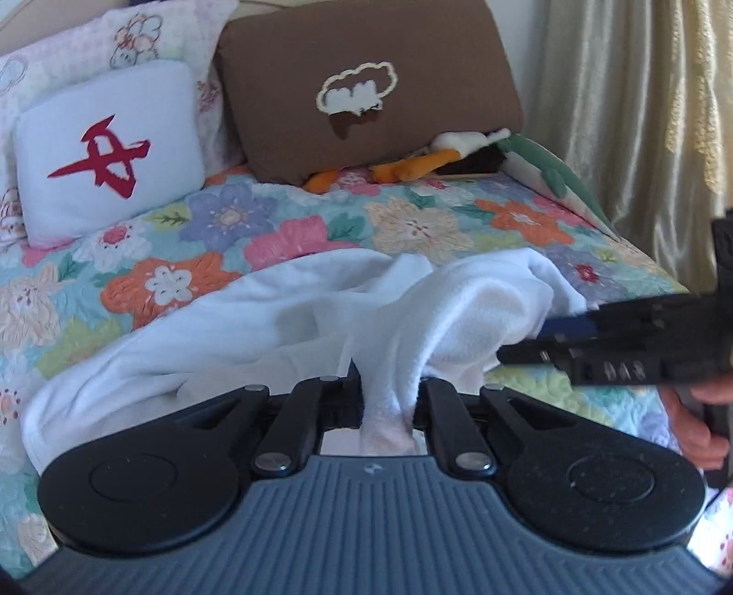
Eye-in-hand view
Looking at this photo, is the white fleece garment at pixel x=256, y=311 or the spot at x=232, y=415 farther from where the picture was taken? the white fleece garment at pixel x=256, y=311
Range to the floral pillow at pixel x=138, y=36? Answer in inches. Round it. 14 inches
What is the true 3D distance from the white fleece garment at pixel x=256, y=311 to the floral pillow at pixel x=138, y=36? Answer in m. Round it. 0.52 metres
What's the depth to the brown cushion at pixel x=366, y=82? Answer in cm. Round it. 51 centimetres
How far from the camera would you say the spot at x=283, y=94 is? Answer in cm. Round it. 49 centimetres
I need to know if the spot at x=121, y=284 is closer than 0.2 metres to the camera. no
